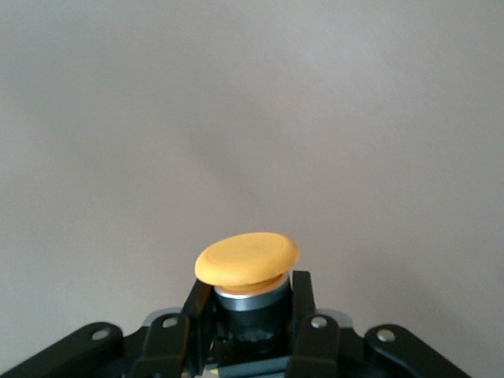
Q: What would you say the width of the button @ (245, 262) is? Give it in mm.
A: Best guess: 34 millimeters.
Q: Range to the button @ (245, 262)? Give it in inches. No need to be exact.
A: Somewhere near 5 inches.
